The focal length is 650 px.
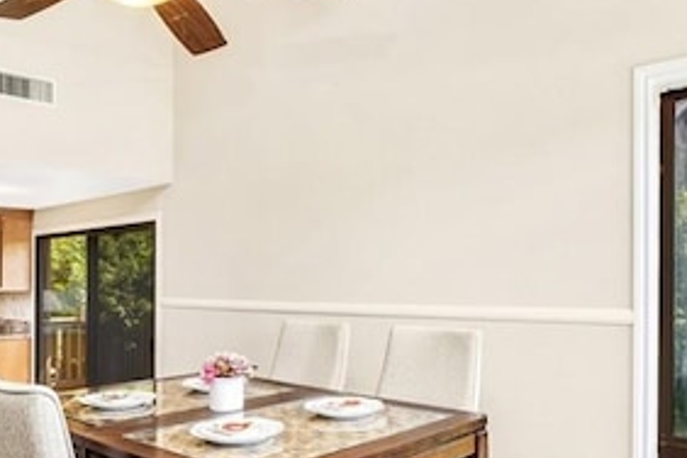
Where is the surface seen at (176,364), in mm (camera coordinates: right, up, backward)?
(-1327, -1085, -5038)

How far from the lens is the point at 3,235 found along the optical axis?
21.4 ft

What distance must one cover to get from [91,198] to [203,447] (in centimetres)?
459

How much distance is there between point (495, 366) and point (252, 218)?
2047 mm

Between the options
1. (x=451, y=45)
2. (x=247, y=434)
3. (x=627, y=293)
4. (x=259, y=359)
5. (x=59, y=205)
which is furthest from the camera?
(x=59, y=205)

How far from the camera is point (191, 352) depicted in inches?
195

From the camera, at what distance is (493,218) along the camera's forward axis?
330 centimetres

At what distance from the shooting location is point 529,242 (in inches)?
125

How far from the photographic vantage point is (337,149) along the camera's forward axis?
403 centimetres

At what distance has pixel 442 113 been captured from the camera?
3.53m

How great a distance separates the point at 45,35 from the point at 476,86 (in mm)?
2850

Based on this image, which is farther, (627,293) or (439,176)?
(439,176)

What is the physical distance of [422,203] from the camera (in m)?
3.59

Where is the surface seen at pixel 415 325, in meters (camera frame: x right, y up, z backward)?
(0.39, -0.55, -3.61)

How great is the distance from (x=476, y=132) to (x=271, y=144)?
1553mm

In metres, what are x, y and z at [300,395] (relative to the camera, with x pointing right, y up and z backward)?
(-0.19, -0.73, -2.76)

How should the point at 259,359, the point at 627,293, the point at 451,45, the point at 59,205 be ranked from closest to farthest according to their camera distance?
the point at 627,293 < the point at 451,45 < the point at 259,359 < the point at 59,205

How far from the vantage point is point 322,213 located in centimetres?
410

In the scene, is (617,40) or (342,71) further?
(342,71)

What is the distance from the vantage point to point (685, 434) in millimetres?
2759

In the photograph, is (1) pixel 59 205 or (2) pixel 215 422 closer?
(2) pixel 215 422

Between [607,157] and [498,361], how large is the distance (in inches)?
42.7

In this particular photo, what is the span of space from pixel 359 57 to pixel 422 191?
930 mm
